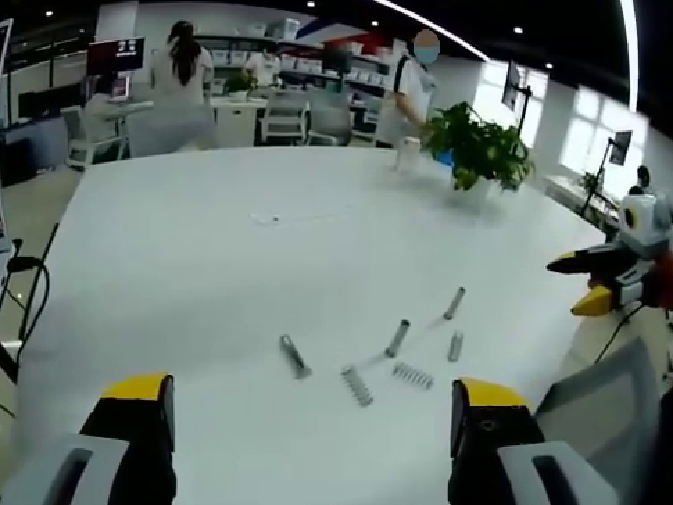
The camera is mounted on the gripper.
Q1. Between the spot at <448, 201> and the spot at <305, 149>, how much farther out is the latter? Give it in cm. Answer in a sentence.
A1. The gap is 24.7 centimetres.

Q2. Between the spot at <194, 285> and the spot at <110, 199>, which is further from where the shot was taken? Tell me briefly.
A2. The spot at <110, 199>, by depth.

Q3. Which is the far one, the spot at <233, 218> or the spot at <128, 344>? Answer in a sentence.
A3. The spot at <233, 218> is more distant.

